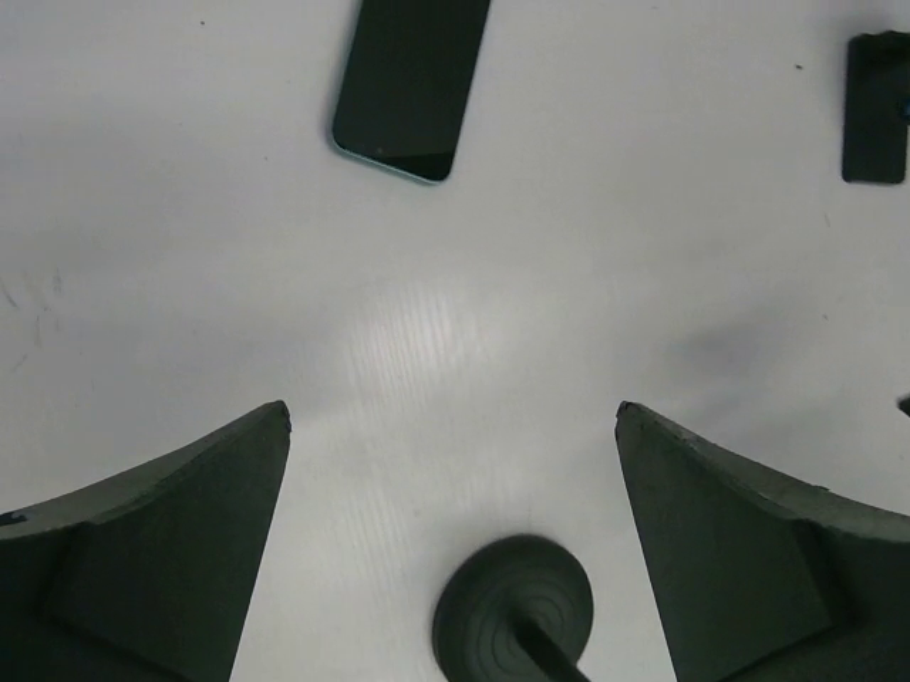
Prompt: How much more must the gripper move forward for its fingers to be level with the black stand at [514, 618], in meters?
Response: About 0.007 meters along the axis.

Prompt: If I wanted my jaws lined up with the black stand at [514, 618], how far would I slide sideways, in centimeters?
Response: Roughly 3.6 centimeters right for the black stand at [514, 618].

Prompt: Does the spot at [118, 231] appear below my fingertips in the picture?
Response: No.

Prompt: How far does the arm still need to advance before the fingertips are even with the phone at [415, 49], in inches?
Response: 9.4 inches more.

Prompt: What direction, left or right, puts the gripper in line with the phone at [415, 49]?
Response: That's left.

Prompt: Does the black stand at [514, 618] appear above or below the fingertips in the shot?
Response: The black stand at [514, 618] appears below the fingertips in the shot.

